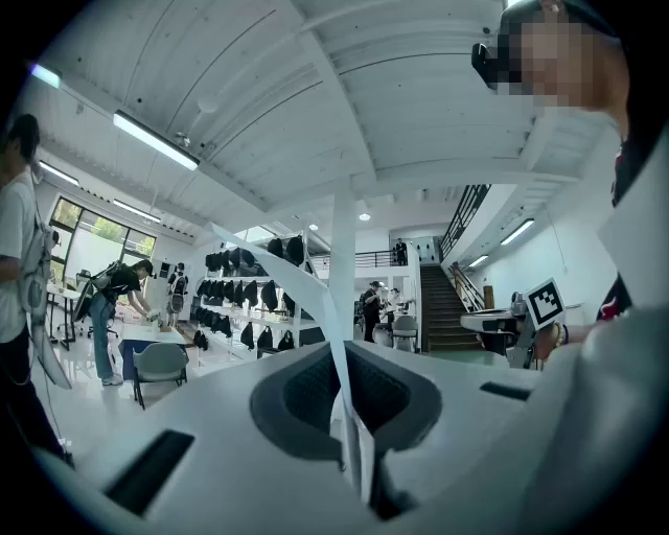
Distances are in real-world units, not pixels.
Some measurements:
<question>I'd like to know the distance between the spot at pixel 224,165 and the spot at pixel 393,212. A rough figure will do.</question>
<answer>About 669 centimeters.</answer>
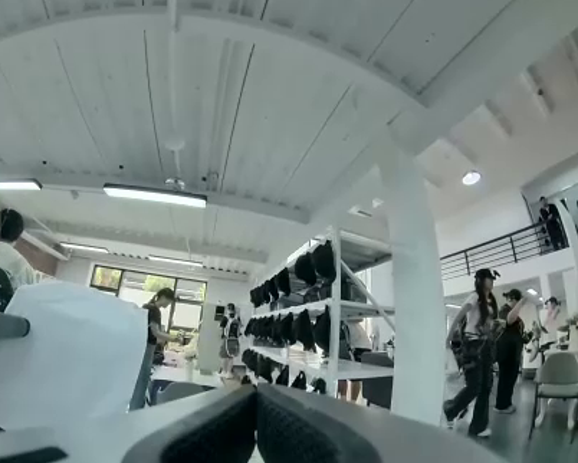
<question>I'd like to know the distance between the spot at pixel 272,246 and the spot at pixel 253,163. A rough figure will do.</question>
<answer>About 219 centimeters.</answer>
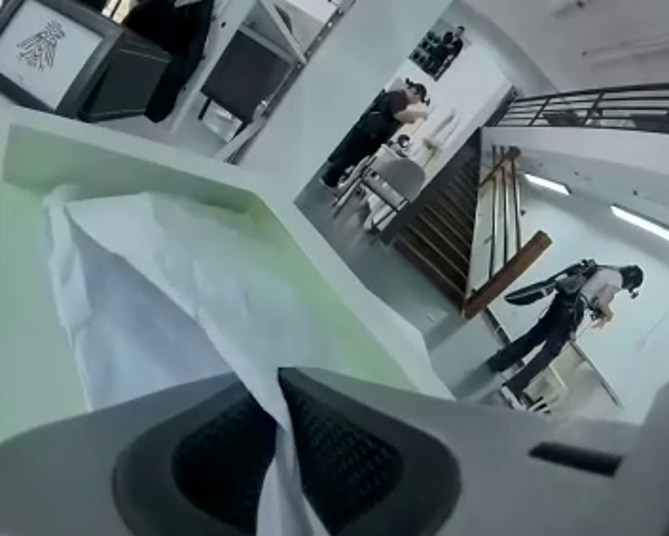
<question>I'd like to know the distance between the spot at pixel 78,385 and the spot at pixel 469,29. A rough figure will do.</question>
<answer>About 766 centimeters.</answer>
